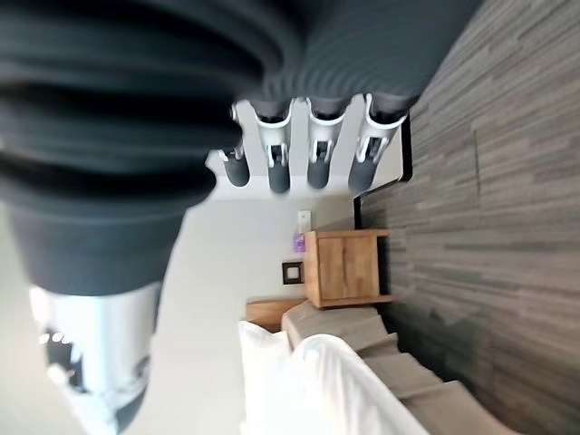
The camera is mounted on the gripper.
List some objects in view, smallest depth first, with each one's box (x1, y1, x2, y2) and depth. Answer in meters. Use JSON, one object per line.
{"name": "white blanket", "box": [240, 324, 429, 435], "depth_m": 0.788}
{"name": "bed", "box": [246, 300, 517, 435], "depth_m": 0.797}
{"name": "wooden nightstand", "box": [304, 230, 392, 308], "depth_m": 1.438}
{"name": "purple object", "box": [294, 234, 305, 253], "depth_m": 1.640}
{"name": "black picture frame", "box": [282, 261, 304, 285], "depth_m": 1.705}

